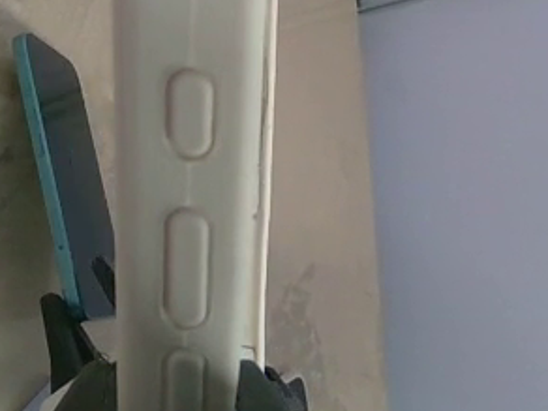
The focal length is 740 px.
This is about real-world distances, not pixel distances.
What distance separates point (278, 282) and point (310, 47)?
245mm

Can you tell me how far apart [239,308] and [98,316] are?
27.6cm

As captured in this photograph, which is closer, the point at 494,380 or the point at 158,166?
the point at 158,166

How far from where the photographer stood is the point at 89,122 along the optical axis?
0.414m

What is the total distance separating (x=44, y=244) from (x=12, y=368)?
0.217 feet

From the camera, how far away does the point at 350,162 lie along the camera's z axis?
0.777 m

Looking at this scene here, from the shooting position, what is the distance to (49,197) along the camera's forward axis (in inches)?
13.35

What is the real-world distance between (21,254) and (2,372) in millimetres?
60

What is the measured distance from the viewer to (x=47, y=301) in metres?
0.321

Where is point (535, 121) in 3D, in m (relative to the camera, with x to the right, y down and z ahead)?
(0.273, -0.091, 0.816)

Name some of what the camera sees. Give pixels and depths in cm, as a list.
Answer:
- cream-white soft plastic phone case [188,64]: 5.5 cm

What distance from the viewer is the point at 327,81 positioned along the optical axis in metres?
0.746

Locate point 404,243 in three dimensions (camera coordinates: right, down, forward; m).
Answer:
(0.144, 0.041, 0.868)

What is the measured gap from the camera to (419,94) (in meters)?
0.875

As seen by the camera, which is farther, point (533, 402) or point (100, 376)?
point (533, 402)

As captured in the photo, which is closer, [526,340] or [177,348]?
[177,348]

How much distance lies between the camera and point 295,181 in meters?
0.661

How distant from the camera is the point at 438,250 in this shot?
851mm
